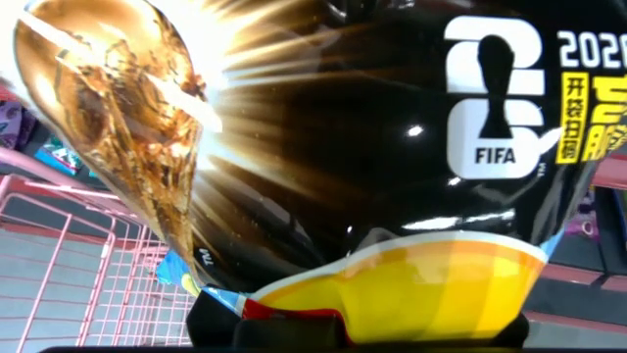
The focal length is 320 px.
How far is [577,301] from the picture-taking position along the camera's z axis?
939 millimetres

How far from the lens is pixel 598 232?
2.418 ft

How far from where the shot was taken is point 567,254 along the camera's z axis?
721 mm
